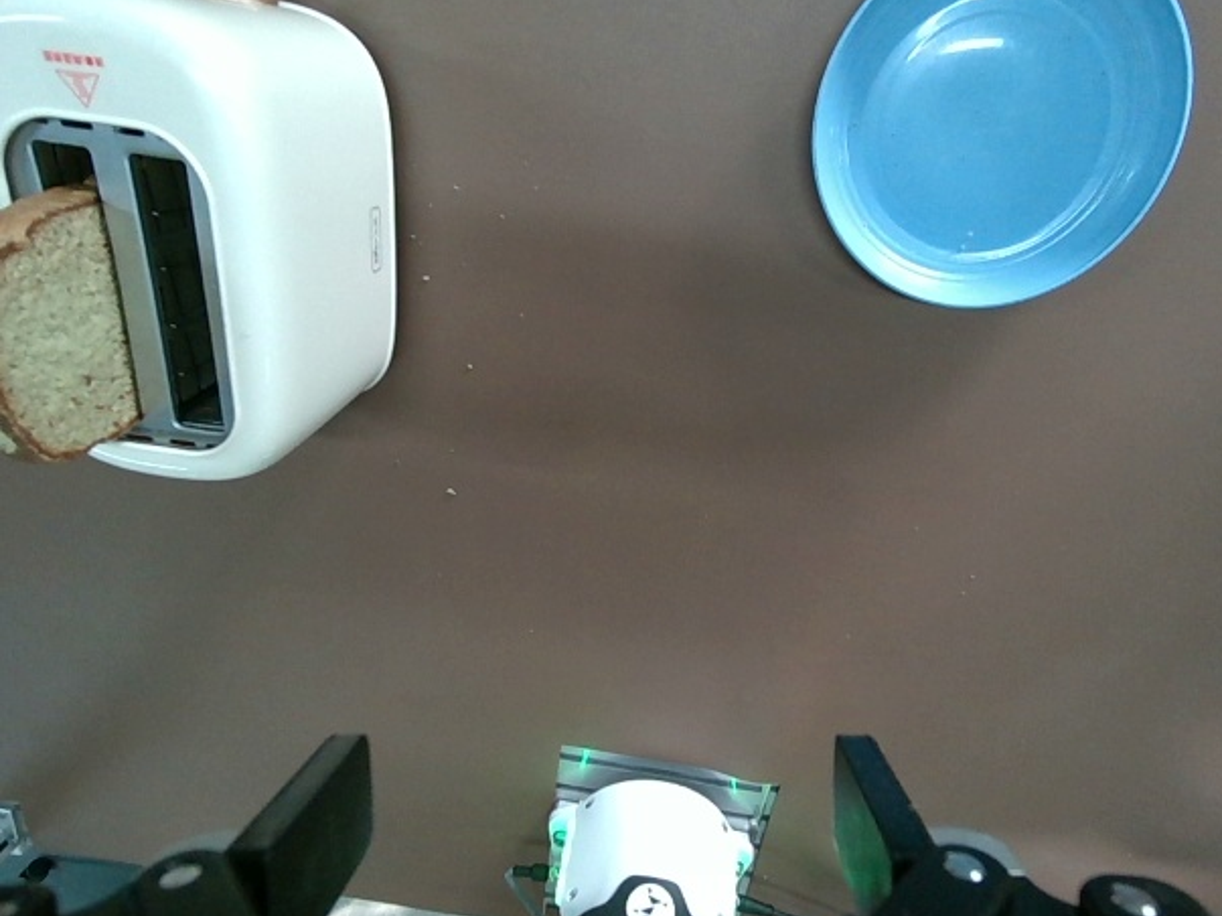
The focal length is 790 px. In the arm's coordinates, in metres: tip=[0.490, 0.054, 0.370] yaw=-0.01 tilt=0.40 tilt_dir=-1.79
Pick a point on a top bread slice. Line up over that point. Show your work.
Top bread slice: at (69, 396)
Where the gripper would land: (687, 275)
Error right in the image ≈ -0.264 m
Error up in the image ≈ 0.000 m
Image right, in the arm's axes = (cos(yaw), sin(yaw)) = (cos(-0.01), sin(-0.01)) = (1.000, -0.010)
Image up, in the arm's axes = (-sin(yaw), cos(yaw)) = (0.010, 1.000)
Move = error right × image right + error up × image up = -0.264 × (1.000, -0.010) + 0.000 × (0.010, 1.000) = (-0.264, 0.003) m
New position = tip + move = (0.490, 0.054) + (-0.264, 0.003) = (0.226, 0.057) m
Length of the move = √((-0.264)² + 0.003²) = 0.264 m
Already lined up (within 0.02 m)? 0.264 ≥ 0.02, so no
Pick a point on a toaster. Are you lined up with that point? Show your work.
Toaster: at (223, 116)
Where the gripper would land: (687, 275)
Error right in the image ≈ -0.184 m
Error up in the image ≈ 0.109 m
Image right, in the arm's axes = (cos(yaw), sin(yaw)) = (cos(-0.01), sin(-0.01)) = (1.000, -0.010)
Image up, in the arm's axes = (-sin(yaw), cos(yaw)) = (0.010, 1.000)
Move = error right × image right + error up × image up = -0.184 × (1.000, -0.010) + 0.109 × (0.010, 1.000) = (-0.183, 0.111) m
New position = tip + move = (0.490, 0.054) + (-0.183, 0.111) = (0.307, 0.165) m
Length of the move = √((-0.183)² + 0.111²) = 0.214 m
Lined up (within 0.02 m)? 0.214 ≥ 0.02, so no
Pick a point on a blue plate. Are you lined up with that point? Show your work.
Blue plate: at (1002, 110)
Where the gripper would land: (687, 275)
Error right in the image ≈ 0.178 m
Error up in the image ≈ 0.095 m
Image right, in the arm's axes = (cos(yaw), sin(yaw)) = (cos(-0.01), sin(-0.01)) = (1.000, -0.010)
Image up, in the arm's axes = (-sin(yaw), cos(yaw)) = (0.010, 1.000)
Move = error right × image right + error up × image up = 0.178 × (1.000, -0.010) + 0.095 × (0.010, 1.000) = (0.179, 0.093) m
New position = tip + move = (0.490, 0.054) + (0.179, 0.093) = (0.669, 0.147) m
Length of the move = √(0.179² + 0.093²) = 0.202 m
Lined up (within 0.02 m)? 0.202 ≥ 0.02, so no
